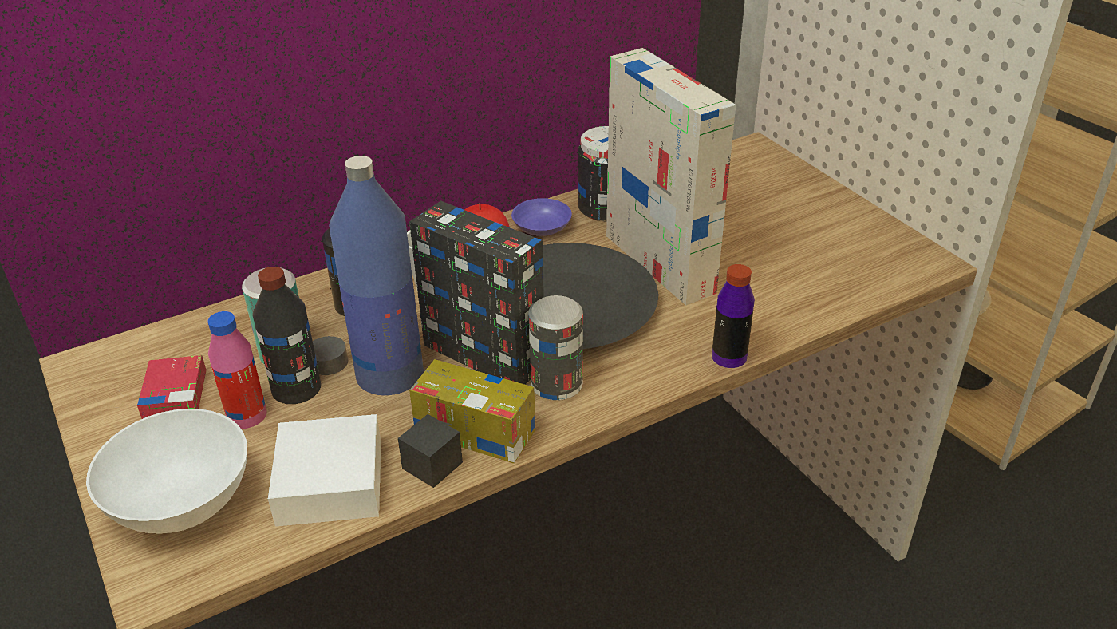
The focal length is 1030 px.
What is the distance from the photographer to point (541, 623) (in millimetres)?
1805

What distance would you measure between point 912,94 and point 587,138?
0.483 metres

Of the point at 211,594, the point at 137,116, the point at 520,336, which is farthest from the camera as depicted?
the point at 137,116

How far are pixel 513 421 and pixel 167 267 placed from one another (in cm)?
76.6

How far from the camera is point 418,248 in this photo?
1.280 metres

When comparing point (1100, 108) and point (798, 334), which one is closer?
point (798, 334)

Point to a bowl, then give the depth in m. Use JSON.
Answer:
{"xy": [168, 470], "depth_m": 1.195}

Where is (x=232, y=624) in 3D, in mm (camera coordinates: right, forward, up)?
(-574, 1812, -546)

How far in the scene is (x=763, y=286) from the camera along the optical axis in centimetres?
148.0

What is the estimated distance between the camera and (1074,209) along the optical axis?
5.820 ft

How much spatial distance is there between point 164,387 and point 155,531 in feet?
0.822

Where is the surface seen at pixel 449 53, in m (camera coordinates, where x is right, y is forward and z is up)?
(-0.180, 1.696, 0.431)

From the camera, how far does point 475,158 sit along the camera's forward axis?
6.024 ft

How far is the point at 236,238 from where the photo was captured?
5.495 feet

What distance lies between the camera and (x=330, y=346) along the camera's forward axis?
53.01 inches

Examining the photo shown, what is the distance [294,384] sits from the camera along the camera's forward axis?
1.276 metres

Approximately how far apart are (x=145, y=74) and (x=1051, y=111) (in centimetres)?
235.9

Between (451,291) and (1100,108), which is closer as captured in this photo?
(451,291)
